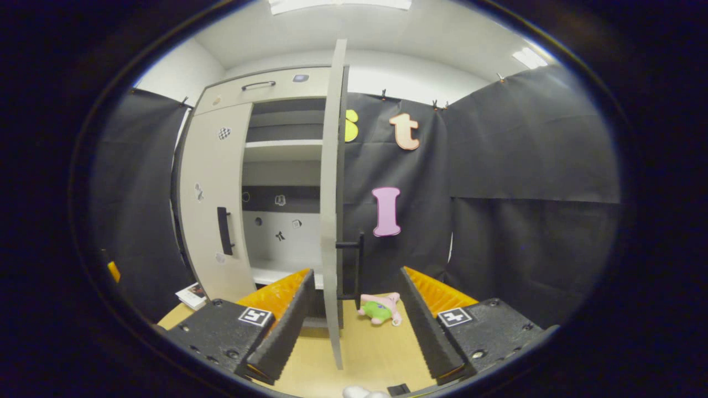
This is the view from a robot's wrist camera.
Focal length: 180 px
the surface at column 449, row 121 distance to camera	967 millimeters
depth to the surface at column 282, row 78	381 millimeters
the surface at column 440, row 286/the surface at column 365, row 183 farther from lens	the surface at column 365, row 183
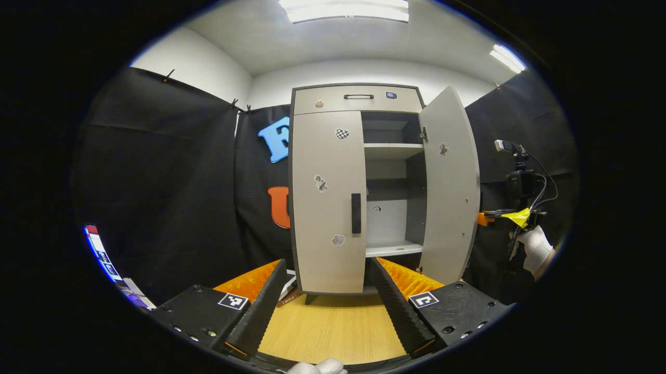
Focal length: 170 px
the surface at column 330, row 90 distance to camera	548 millimeters
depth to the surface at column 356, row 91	544 millimeters
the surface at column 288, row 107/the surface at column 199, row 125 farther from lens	the surface at column 288, row 107
